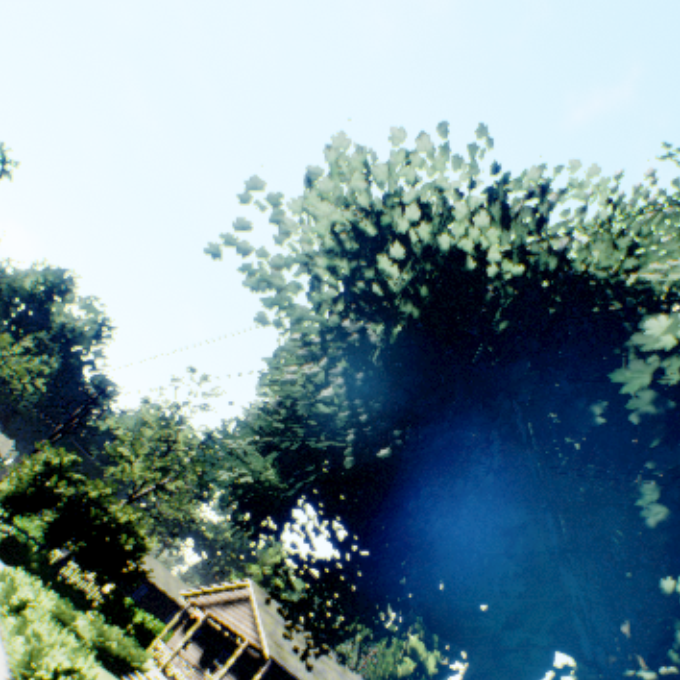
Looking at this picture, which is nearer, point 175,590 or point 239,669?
point 239,669

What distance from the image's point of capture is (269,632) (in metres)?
24.4

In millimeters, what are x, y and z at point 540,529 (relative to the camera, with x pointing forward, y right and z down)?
(9260, 3255, 3051)

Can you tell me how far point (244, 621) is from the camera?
26.7 m

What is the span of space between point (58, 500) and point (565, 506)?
1441 inches

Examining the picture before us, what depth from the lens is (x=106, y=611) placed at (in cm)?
3941

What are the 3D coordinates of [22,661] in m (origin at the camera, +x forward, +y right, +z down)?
(15.46, -8.09, 8.30)

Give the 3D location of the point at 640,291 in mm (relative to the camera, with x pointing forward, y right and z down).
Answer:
(11572, 5801, -894)

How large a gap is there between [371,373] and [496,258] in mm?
4273

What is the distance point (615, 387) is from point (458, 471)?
3.41m

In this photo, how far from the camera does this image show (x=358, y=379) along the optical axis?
10.4 metres

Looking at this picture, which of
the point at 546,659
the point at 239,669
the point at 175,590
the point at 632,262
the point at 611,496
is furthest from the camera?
the point at 175,590

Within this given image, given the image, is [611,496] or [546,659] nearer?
[611,496]

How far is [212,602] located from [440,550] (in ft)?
74.0

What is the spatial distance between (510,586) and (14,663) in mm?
12983

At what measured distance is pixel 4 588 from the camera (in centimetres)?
2216

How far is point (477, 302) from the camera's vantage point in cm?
991

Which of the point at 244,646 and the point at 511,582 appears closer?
the point at 511,582

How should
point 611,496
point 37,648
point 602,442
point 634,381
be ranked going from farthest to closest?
1. point 37,648
2. point 602,442
3. point 611,496
4. point 634,381

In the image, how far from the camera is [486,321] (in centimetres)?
990

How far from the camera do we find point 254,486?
1559 centimetres

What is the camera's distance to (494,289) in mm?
10655

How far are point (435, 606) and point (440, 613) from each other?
0.32 metres
